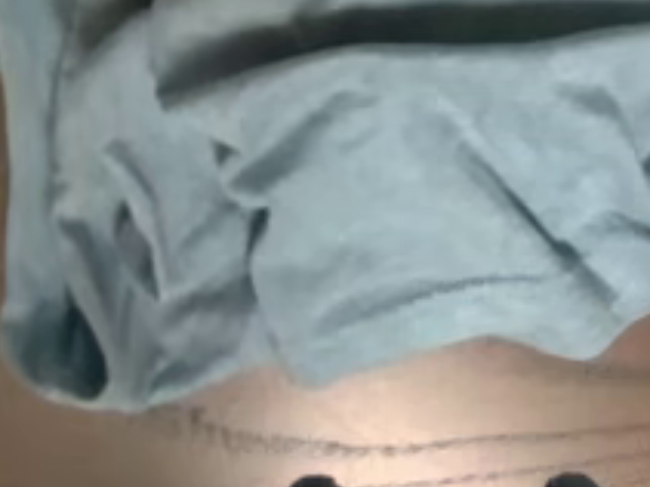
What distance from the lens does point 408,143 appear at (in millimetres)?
300

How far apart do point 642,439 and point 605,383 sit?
2.6 centimetres

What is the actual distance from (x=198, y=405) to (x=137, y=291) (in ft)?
0.135

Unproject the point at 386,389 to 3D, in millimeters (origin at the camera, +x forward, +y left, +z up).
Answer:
(322, -20, -46)

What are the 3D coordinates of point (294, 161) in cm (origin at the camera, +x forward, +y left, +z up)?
(29.9, 0.8, 2.4)

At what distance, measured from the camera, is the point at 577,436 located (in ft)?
1.092

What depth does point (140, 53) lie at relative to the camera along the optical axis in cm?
28.8

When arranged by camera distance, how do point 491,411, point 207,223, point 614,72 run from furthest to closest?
point 491,411
point 207,223
point 614,72

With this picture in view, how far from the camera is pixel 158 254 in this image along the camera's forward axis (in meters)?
0.304

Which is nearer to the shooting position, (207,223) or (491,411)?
(207,223)

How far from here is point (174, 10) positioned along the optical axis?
28.4cm

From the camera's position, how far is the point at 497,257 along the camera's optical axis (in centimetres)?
31.2

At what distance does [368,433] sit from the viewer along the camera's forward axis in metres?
0.326

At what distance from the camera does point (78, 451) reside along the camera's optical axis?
31.9cm

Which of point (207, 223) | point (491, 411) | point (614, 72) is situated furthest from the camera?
point (491, 411)

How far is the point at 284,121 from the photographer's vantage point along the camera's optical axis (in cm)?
29.4

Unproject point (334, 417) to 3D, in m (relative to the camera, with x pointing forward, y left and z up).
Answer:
(0.323, -0.004, -0.055)

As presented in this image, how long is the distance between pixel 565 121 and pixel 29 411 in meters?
0.181

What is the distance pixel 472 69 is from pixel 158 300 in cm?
11.5

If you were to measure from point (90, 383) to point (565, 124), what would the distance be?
16.0cm

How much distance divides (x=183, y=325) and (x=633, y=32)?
159 millimetres

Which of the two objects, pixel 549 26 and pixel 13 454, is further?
pixel 13 454

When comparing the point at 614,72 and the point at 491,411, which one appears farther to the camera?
the point at 491,411
